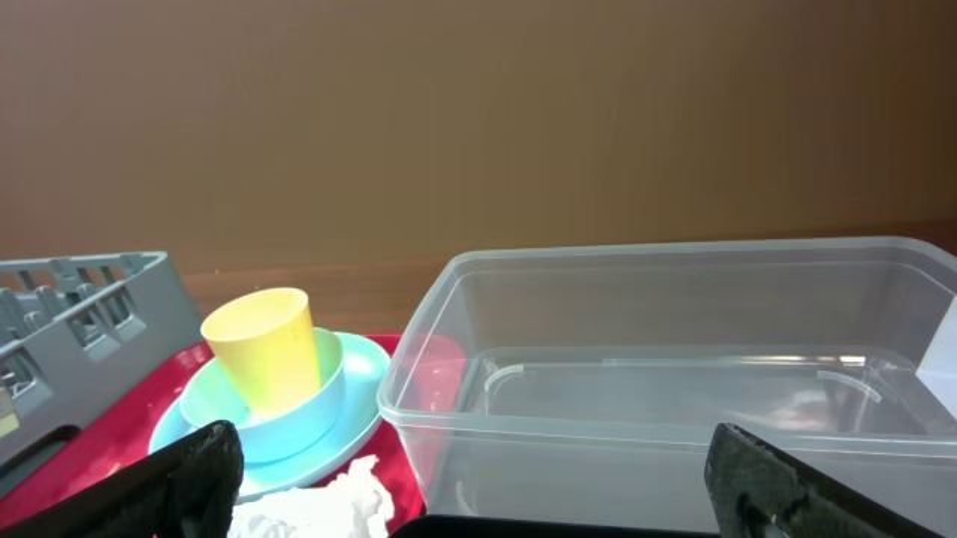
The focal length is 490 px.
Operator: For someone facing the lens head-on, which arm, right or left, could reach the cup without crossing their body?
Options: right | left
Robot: right
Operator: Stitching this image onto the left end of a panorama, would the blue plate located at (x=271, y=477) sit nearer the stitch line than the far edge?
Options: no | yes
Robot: no
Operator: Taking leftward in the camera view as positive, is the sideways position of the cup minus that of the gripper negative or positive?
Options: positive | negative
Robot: positive
